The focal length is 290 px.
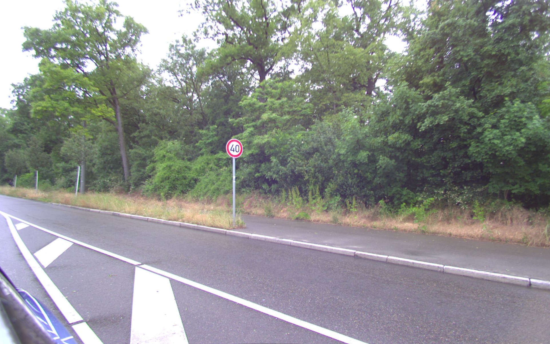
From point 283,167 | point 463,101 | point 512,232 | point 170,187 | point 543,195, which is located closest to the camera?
point 512,232

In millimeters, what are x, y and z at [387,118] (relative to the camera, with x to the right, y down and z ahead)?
(4891, -2266, 12528)

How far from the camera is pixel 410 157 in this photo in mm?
11090

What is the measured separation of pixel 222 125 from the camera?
96.2 feet

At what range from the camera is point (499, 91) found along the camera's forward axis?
363 inches

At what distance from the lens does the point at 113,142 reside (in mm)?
32196

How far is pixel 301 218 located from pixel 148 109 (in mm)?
20942

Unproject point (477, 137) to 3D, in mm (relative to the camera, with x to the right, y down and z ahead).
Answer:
(6666, -1098, 9536)

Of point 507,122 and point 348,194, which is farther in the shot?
point 348,194

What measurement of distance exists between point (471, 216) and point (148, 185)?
21418 mm

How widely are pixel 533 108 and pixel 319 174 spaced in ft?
25.0

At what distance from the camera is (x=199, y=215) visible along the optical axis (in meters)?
10.1

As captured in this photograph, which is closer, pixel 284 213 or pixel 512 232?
pixel 512 232

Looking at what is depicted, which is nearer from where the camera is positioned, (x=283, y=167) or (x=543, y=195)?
(x=543, y=195)

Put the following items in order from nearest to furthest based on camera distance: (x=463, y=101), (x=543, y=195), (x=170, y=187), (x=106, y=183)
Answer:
(x=463, y=101) → (x=543, y=195) → (x=170, y=187) → (x=106, y=183)

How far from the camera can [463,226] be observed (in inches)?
361

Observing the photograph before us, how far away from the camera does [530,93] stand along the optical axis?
9.49m

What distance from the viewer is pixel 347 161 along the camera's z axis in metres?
12.4

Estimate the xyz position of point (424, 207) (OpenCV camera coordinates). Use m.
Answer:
(5.18, 1.21, 9.96)

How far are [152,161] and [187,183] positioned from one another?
6342 millimetres

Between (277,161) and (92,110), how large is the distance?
853 inches

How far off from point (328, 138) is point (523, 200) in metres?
7.37

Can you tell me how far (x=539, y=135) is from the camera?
8.16 meters
